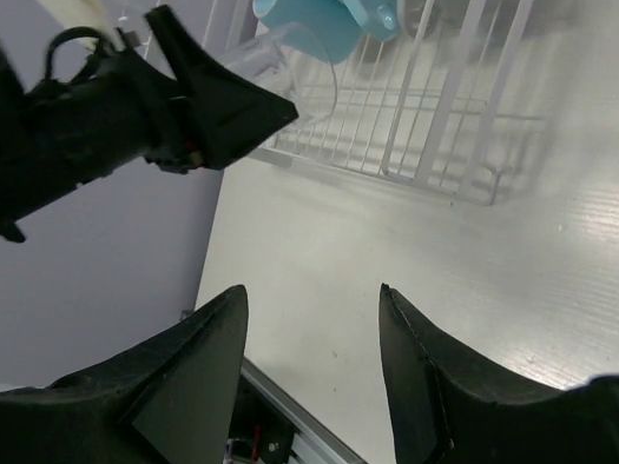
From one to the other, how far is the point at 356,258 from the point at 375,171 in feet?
0.34

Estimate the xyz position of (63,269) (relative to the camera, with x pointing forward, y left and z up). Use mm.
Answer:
(752, 395, -60)

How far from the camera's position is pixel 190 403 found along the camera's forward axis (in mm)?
92

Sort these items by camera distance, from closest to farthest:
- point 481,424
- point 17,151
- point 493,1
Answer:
1. point 481,424
2. point 17,151
3. point 493,1

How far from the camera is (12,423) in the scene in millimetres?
46

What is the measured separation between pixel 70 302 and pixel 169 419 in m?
0.78

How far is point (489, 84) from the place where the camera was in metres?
0.43

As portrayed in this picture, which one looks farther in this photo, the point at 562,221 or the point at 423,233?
the point at 423,233

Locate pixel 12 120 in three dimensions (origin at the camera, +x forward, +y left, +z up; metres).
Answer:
(0.250, 0.157, 0.059)

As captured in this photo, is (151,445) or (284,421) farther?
(284,421)

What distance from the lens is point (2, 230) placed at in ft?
0.90

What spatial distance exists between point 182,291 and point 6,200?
626mm

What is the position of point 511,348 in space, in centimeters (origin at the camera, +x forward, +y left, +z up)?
(37.1, -16.6, -9.6)

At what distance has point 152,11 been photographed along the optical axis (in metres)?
0.27

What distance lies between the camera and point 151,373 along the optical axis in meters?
0.08

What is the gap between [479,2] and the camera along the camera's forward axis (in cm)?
32.7

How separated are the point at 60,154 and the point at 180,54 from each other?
3.62 inches

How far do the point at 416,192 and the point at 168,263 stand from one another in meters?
0.53

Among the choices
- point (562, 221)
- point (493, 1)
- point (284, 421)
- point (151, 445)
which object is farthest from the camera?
point (284, 421)

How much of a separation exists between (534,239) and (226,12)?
0.68 metres

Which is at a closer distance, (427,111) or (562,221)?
(562,221)

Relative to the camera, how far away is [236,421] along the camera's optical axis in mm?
605

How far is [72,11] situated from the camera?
0.29m
